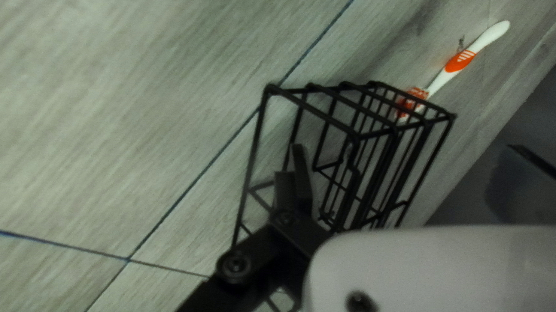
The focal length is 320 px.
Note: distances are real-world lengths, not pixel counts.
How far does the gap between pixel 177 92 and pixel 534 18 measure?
42.9cm

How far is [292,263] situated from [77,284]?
0.110 metres

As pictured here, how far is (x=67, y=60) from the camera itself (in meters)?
0.103

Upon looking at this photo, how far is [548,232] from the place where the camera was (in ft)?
0.280

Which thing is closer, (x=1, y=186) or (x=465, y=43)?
(x=1, y=186)

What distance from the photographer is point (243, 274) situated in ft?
0.308

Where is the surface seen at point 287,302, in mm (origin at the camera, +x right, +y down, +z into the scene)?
(9, 146, 324)

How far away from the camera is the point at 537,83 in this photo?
545 mm

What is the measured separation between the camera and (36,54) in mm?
97

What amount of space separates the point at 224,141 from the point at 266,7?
0.219 feet

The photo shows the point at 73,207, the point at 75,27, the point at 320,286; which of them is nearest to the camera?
the point at 320,286

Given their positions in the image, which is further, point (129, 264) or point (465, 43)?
point (465, 43)

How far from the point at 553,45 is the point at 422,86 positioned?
0.369 metres

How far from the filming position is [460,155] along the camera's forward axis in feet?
1.519

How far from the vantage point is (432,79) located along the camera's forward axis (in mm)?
283

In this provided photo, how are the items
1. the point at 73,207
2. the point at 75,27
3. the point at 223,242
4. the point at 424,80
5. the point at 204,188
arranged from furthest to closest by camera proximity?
1. the point at 424,80
2. the point at 223,242
3. the point at 204,188
4. the point at 73,207
5. the point at 75,27

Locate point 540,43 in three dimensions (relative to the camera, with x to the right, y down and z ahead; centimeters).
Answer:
(34.8, -15.0, 43.7)

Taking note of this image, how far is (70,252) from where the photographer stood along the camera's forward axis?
13.9 cm

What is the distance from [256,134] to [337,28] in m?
0.073

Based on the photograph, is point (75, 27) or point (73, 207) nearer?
point (75, 27)

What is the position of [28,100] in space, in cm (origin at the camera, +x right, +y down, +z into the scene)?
(-8.0, -1.8, 10.2)

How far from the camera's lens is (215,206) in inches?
7.27
